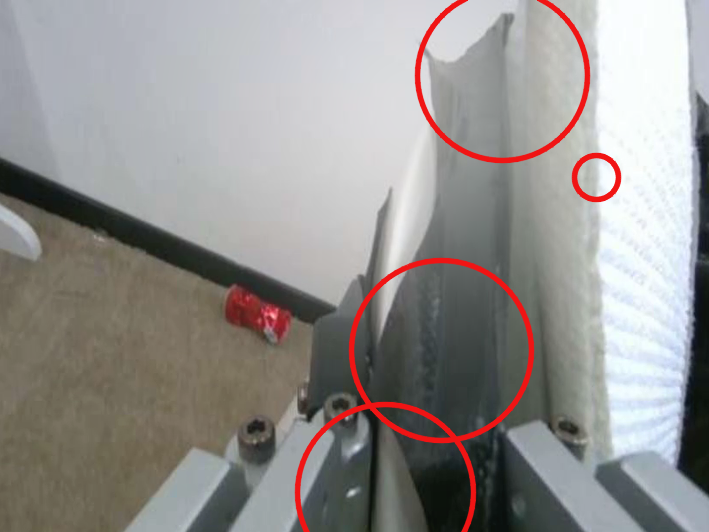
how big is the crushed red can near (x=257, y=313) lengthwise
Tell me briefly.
Maybe 13.2 cm.
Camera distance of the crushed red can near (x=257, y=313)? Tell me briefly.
Maybe 86.2 cm.
